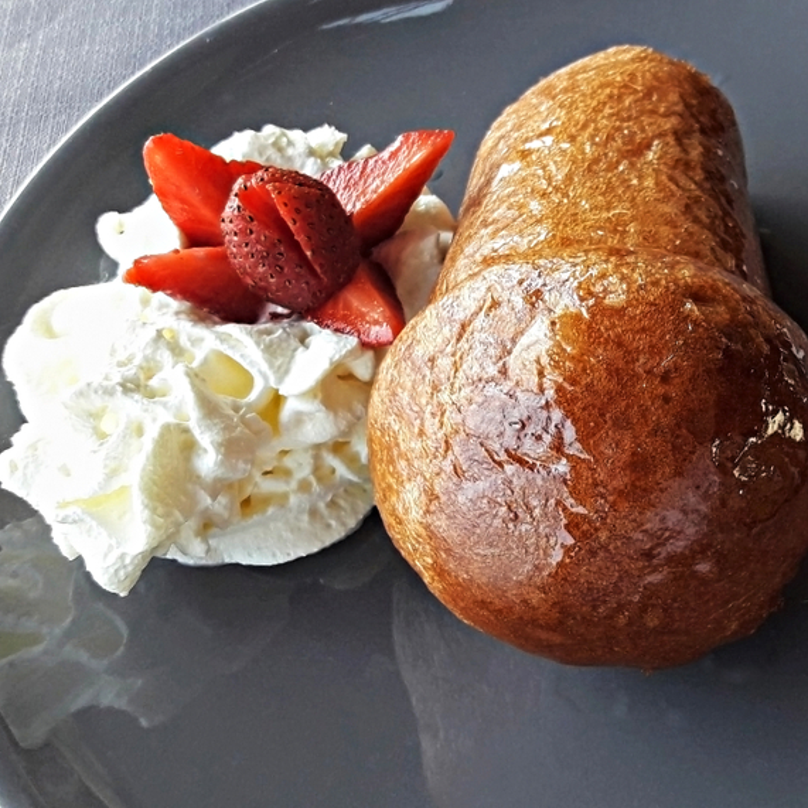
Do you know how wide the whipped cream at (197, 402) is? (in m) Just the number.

0.074

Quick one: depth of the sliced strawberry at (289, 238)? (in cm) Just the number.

32.8

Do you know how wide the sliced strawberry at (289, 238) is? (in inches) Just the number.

0.9

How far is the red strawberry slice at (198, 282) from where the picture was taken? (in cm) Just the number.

33.4

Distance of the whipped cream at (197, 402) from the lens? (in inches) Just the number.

12.5

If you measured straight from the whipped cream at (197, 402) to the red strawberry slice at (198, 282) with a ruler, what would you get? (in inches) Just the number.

1.1

